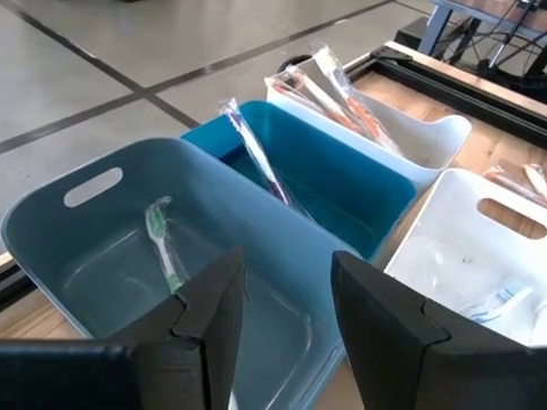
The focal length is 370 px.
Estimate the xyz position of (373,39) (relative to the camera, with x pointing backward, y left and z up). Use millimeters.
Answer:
(-3403, -903, 1509)

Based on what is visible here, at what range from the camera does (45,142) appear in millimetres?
1633

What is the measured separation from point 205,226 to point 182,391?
0.266 metres

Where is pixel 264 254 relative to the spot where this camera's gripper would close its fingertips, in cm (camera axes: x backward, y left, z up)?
(-17.5, 1.2, -1.8)

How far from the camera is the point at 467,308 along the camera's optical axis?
0.321 metres

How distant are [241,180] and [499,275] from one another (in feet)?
0.858

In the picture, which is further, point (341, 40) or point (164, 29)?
point (341, 40)

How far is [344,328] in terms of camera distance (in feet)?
0.306

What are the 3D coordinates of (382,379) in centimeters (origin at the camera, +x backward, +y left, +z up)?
(-7.4, -2.2, -3.5)

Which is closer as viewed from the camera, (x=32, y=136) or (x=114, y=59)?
(x=32, y=136)

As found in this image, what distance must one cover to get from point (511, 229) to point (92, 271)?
361 millimetres

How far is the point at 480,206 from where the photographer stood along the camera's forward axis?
34.9 cm

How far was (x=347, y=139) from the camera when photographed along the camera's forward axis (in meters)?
0.349

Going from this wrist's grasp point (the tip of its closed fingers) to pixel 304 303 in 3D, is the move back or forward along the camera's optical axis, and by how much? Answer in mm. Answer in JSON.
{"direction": "forward", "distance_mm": 170}

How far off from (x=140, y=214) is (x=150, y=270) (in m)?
0.049

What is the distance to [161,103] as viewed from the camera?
2035 mm

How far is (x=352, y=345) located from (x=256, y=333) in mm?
190

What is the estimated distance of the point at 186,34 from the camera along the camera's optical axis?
9.030ft

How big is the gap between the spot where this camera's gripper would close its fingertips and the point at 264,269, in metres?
0.184

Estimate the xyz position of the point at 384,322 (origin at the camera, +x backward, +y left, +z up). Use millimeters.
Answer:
(-71, -21, -23)

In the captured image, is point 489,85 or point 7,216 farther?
point 489,85

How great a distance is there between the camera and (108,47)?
2.402 m

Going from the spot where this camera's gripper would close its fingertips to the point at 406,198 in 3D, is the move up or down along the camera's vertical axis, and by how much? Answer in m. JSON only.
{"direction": "up", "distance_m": 0.025}

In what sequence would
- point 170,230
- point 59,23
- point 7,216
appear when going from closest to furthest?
point 7,216
point 170,230
point 59,23

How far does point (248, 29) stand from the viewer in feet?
9.978

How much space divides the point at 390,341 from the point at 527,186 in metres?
0.515

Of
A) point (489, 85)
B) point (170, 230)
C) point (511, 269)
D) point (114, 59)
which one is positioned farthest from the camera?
point (114, 59)
